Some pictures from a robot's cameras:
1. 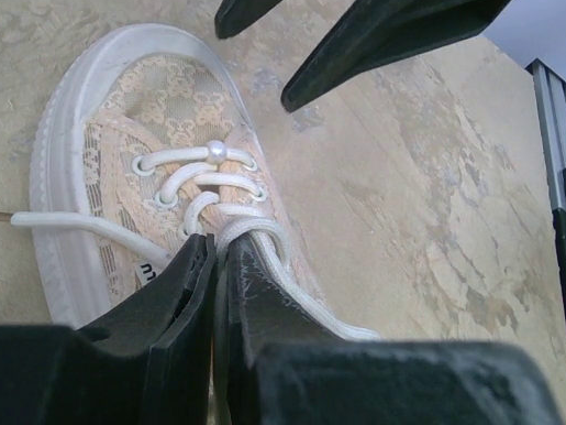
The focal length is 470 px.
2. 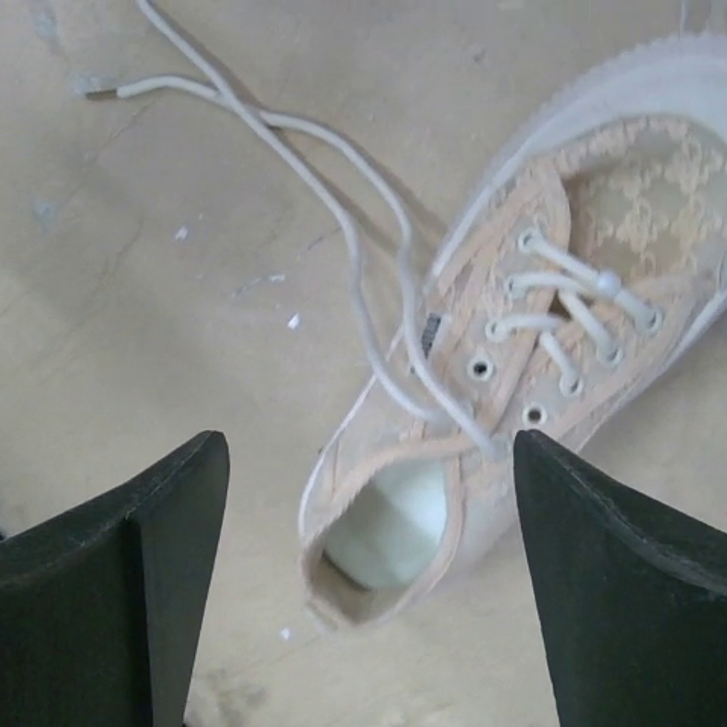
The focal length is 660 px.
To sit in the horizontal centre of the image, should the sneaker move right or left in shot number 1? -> right
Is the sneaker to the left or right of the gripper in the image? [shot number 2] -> right
